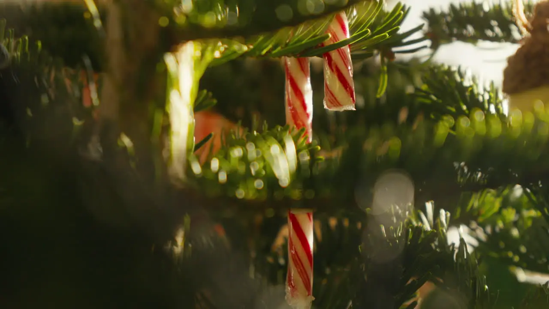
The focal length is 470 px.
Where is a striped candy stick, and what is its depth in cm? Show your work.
Location: (299, 215)
Opposite edges: (297, 59), (299, 308)
Size in pixels = √((299 - 297)² + (308 - 59)²) = 249 px
Real size ≈ 11.3 cm
Distance from the camera = focal length · real size / size in pixels = 470 · 11.3 / 249 = 21.3 cm
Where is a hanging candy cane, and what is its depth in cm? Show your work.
Location: (339, 68)
Opposite edges: (339, 13), (339, 109)
Size in pixels = 109 - 13 = 96 px
Real size ≈ 4.2 cm
Distance from the camera = focal length · real size / size in pixels = 470 · 4.2 / 96 = 20.6 cm
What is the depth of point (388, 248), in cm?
17.5
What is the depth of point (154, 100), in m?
0.159
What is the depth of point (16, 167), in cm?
13.7
